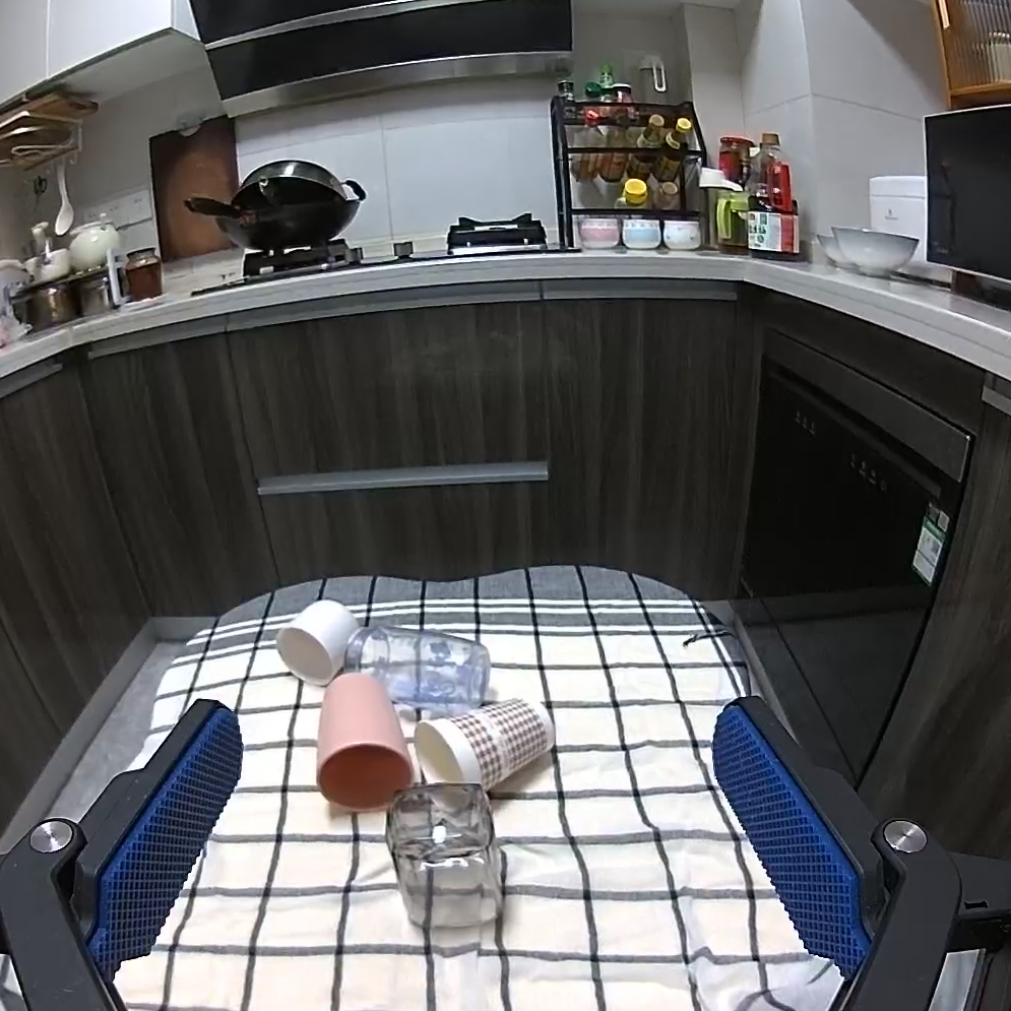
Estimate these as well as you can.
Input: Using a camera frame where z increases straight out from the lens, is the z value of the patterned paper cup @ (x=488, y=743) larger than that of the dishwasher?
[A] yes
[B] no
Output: B
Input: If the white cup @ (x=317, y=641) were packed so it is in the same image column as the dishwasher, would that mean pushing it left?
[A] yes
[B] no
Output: B
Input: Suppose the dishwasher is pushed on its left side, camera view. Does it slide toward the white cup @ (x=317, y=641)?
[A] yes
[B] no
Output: B
